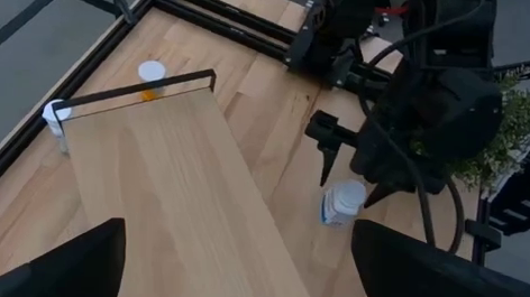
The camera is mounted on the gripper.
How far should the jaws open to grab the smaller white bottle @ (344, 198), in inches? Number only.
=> 2.2
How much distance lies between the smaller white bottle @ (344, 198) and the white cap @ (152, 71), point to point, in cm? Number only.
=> 36.4
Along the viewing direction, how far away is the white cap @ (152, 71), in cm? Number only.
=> 59.9
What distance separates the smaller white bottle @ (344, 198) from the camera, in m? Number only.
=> 0.524
